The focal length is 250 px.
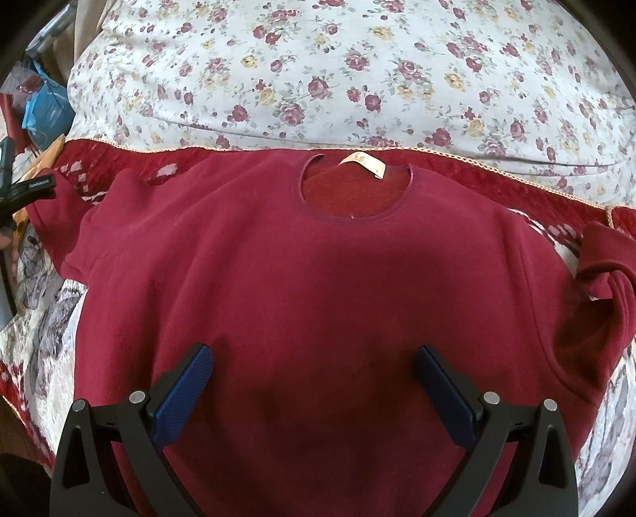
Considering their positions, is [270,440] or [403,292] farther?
[403,292]

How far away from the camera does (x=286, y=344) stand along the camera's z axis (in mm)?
120

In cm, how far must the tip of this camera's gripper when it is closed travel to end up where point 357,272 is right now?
4.6

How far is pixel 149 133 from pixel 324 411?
0.47 metres

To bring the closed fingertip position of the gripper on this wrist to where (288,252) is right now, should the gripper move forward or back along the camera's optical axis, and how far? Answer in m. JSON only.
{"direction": "forward", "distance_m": 0.025}

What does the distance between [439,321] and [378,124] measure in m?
0.24

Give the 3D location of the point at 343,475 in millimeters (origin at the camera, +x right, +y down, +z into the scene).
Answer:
(13, 89, 80)

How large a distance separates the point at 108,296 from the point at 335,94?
0.31 metres

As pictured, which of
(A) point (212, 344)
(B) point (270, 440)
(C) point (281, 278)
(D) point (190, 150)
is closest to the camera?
(B) point (270, 440)

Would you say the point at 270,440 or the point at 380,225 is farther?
the point at 380,225

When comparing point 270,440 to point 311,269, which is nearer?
point 270,440

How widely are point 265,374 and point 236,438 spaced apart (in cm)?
3.6

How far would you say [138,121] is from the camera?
0.29 meters

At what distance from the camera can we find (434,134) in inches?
9.25

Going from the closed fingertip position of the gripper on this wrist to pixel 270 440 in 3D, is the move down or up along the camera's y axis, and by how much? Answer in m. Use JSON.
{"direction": "down", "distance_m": 0.040}

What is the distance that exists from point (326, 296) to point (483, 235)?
13.0cm

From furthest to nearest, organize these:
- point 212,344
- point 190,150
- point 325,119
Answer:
point 190,150 → point 325,119 → point 212,344

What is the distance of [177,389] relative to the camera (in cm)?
7.4

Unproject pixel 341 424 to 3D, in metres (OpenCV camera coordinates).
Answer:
(0.012, 0.068, 0.095)

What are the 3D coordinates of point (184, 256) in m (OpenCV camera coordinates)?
(-0.090, -0.012, 0.152)

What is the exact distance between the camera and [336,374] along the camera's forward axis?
11.0 centimetres

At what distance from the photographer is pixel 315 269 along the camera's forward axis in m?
0.14

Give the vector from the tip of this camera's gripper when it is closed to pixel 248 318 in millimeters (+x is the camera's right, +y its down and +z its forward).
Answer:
(-37, -12, 0)

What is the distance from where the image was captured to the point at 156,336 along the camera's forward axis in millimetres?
119

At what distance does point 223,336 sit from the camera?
124 mm

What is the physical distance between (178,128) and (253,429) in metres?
0.41

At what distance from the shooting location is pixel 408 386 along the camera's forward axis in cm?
10.2
